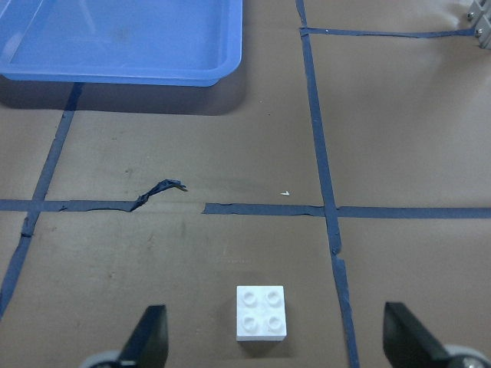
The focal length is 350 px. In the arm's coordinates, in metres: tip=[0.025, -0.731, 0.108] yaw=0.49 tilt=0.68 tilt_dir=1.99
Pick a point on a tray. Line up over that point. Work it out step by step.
Tray: pixel (176, 42)
Going straight down, the gripper lands at: (259, 348)
Gap right in the picture ≈ -0.086 m
Gap up in the picture ≈ 0.317 m
Picture right, in the arm's axes = (cos(yaw), sin(yaw)) = (cos(0.49), sin(0.49)) = (0.882, 0.471)
Picture up, in the arm's axes = (-sin(yaw), cos(yaw)) = (-0.471, 0.882)
Move = gap right × picture right + gap up × picture up = -0.086 × (0.882, 0.471) + 0.317 × (-0.471, 0.882) = (-0.225, 0.239) m
Goal = tip + move = (0.025, -0.731) + (-0.225, 0.239) = (-0.200, -0.492) m
Distance to move = √((-0.225)² + 0.239²) = 0.328 m
Lined up to begin with (within 0.02 m)? 0.328 ≥ 0.02, so no
